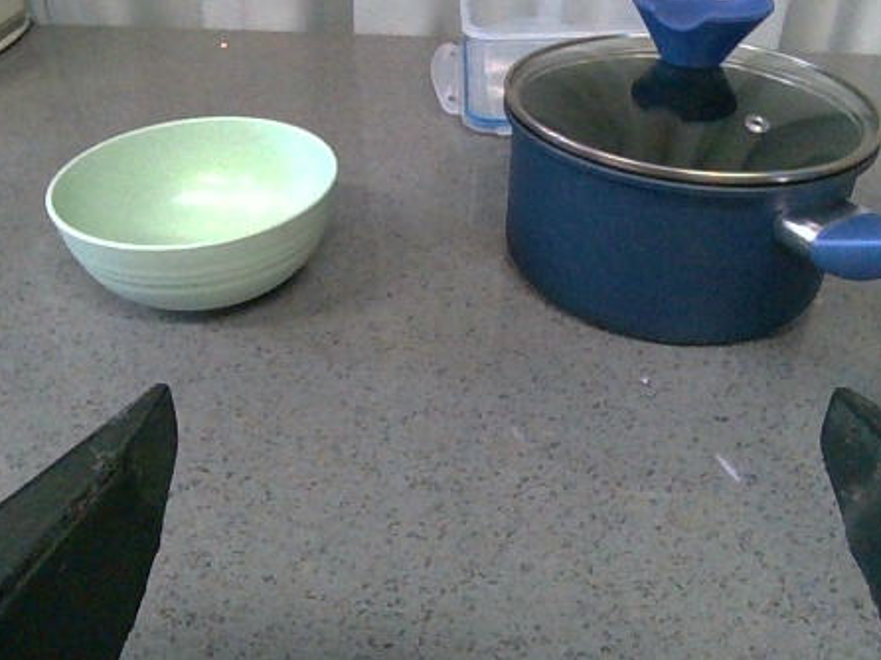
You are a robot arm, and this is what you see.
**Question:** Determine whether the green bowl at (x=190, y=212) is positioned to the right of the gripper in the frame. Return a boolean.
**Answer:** False

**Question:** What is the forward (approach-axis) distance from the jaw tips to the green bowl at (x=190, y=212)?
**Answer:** About 28.9 centimeters

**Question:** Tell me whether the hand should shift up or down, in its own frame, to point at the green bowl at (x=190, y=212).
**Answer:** Down

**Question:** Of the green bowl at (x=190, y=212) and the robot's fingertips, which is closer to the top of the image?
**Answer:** The green bowl at (x=190, y=212)

